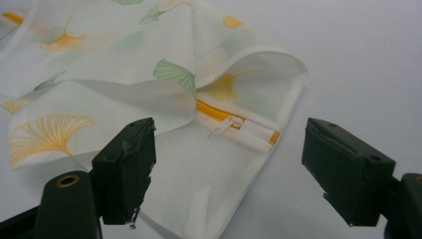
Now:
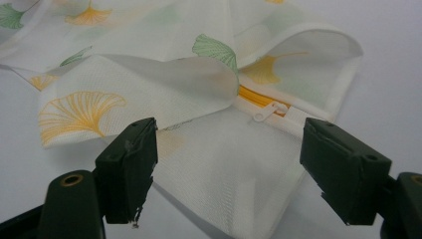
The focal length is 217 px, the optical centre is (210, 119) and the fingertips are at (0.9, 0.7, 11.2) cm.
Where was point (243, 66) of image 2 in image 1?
[204, 85]
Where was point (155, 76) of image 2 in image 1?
[121, 98]
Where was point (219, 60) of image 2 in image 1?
[176, 82]
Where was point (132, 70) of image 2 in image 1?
[100, 93]
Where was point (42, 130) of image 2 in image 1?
[11, 153]
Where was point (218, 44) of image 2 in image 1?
[176, 68]
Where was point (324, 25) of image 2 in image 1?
[270, 47]
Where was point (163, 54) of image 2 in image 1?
[128, 78]
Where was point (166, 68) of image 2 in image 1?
[132, 90]
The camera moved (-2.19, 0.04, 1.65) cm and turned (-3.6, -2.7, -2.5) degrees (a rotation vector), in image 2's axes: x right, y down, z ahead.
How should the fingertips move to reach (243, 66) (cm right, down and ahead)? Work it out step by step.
Match in image 1: (204, 85)
Lens distortion: small
Corrected for the turn = (204, 85) rotated by (3.6, 2.7, 2.5) degrees = (216, 71)
Disparity in x = 216 − 243 = -27 px
Pixels from centre = 216 − 210 = 6 px
Depth = (focal length × move right − pixels from centre × move ahead) / disparity = (217 × (-2.19) − 6 × 1.65) / (-27) = (-475.23 − 9.9) / (-27) = -485.13 / (-27) = 18.0 cm
Right of the camera = (x − centre x) × depth / focal length = (243 − 210) × 18.0 / 217 = 2.7 cm
Down from the camera = (y − centre y) × depth / focal length = (66 − 119) × 18.0 / 217 = -4.4 cm
Offset = (right, down, depth) − fingertips = (2.7, -4.4, 18.0) − (0.9, 0.7, 11.2) = (1.8, -5.1, 6.8) cm
Would closing now pinch that exact spot? no
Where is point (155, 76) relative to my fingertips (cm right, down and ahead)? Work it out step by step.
Match in image 1: (121, 98)
Lens distortion: small
Corrected for the turn = (121, 98) rotated by (3.6, 2.7, 2.5) degrees = (133, 81)
Disparity in x = 133 − 155 = -22 px
Pixels from centre = 133 − 210 = -77 px
Depth = (focal length × move right − pixels from centre × move ahead) / disparity = (217 × (-2.19) − (-77) × 1.65) / (-22) = (-475.23 − (-127.05)) / (-22) = -348.18 / (-22) = 15.8 cm
Right of the camera = (x − centre x) × depth / focal length = (155 − 210) × 15.8 / 217 = -4.0 cm
Down from the camera = (y − centre y) × depth / focal length = (76 − 119) × 15.8 / 217 = -3.1 cm
Offset = (right, down, depth) − fingertips = (-4.0, -3.1, 15.8) − (0.9, 0.7, 11.2) = (-4.9, -3.8, 4.6) cm
Would closing now pinch that exact spot? no
